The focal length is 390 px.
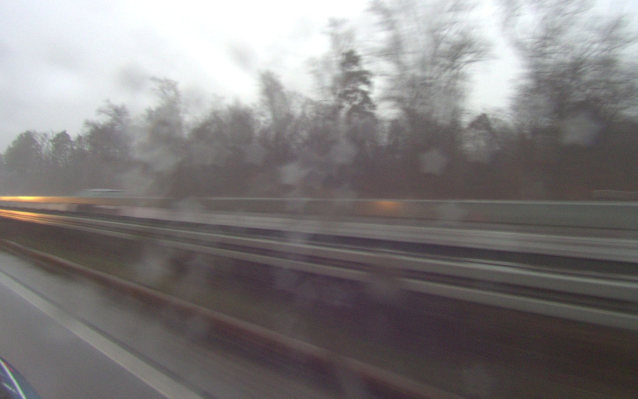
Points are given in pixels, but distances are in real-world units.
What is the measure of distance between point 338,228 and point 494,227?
1.71 meters

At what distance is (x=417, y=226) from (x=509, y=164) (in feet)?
92.2

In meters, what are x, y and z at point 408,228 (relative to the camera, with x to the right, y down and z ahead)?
(0.87, 0.27, 3.78)

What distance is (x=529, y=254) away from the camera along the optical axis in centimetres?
363

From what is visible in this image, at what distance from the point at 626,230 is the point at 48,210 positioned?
14.7 meters

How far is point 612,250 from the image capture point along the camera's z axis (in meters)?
3.06

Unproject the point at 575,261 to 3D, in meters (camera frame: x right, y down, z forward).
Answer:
(2.25, 0.53, 3.41)

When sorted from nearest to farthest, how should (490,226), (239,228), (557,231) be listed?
(557,231), (490,226), (239,228)

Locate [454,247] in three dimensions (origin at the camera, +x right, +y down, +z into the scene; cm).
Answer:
(136, 47, 389)

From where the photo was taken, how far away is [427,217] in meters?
3.69

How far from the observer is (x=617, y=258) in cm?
317

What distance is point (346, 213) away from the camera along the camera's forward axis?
4.39 metres

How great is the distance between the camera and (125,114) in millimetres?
66451

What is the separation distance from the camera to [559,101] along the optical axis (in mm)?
26840

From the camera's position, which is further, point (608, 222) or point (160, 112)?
point (160, 112)

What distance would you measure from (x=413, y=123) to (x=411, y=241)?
34.1 metres

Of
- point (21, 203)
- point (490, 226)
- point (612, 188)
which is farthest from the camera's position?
point (21, 203)

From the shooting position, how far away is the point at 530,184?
2808 centimetres

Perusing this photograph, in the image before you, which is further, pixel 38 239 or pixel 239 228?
pixel 38 239

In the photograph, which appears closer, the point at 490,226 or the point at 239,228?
the point at 490,226

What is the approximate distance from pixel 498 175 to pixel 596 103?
309 inches

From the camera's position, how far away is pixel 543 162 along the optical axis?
2814 cm

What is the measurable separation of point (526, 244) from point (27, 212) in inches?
677
